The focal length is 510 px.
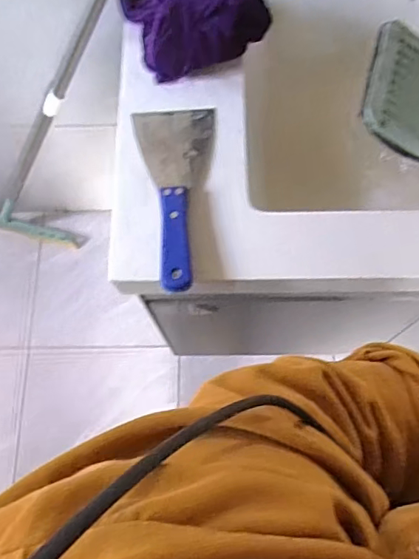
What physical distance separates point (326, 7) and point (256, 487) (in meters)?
0.64

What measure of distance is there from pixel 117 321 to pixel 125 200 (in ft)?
2.65

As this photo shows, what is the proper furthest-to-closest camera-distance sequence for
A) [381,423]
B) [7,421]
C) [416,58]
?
[7,421] > [416,58] > [381,423]

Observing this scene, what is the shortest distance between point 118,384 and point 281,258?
0.88 meters

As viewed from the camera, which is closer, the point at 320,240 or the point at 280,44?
the point at 320,240

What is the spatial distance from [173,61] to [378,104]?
0.24m

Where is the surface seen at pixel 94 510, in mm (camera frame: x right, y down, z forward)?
(-29, 59, 130)

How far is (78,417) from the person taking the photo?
52.80 inches

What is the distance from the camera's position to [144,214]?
1.848 ft

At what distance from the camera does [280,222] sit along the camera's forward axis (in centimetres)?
57.4

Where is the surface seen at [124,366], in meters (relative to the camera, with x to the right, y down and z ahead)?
(-0.223, 0.228, 1.345)

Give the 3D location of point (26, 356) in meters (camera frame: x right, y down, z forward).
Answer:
(-0.479, 0.203, 1.350)

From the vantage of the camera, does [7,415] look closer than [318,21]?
No

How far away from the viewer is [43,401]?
1344 mm

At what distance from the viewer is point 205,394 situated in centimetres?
26.6

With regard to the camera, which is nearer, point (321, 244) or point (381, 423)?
point (381, 423)

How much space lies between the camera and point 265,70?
67.9 cm

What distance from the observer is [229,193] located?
1.875ft

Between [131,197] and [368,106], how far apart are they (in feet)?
0.88

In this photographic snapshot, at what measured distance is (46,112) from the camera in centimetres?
99.9

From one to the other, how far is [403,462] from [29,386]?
48.41 inches

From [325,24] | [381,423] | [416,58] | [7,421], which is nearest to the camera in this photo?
[381,423]

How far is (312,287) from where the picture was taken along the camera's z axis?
0.59m
